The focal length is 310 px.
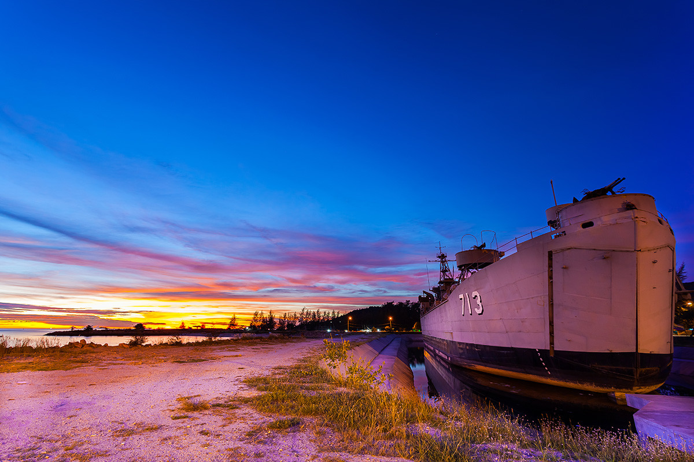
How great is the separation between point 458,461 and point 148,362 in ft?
45.9

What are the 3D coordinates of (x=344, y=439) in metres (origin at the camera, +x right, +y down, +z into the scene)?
(-0.03, 3.17, 4.64)

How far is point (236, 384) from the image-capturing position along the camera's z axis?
8.75 m

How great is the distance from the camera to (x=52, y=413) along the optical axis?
5625 mm

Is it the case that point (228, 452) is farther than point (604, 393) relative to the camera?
No

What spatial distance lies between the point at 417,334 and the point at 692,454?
7494cm

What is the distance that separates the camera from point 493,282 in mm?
14789

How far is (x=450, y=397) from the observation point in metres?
13.7

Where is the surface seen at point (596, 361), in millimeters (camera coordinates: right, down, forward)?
(8934, 4690, 10953)

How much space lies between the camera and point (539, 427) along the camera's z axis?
838 centimetres

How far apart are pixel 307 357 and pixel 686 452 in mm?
13519

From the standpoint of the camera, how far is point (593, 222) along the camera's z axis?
11688mm

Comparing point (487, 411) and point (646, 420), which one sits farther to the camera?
point (487, 411)

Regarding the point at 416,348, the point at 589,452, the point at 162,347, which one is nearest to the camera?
the point at 589,452

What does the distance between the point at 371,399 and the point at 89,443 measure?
487 cm

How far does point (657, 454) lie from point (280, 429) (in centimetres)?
555

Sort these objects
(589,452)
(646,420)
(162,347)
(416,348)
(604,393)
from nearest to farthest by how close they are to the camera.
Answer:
(589,452) < (646,420) < (604,393) < (162,347) < (416,348)

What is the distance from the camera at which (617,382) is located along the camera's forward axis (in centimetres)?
1087

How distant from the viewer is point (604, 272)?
1100 cm

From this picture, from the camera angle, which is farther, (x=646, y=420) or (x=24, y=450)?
(x=646, y=420)

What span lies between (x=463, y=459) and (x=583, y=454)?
2059 mm

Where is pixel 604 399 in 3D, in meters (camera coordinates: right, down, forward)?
(9.35, 6.13, 11.12)

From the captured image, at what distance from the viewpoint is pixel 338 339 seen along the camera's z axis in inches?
1560
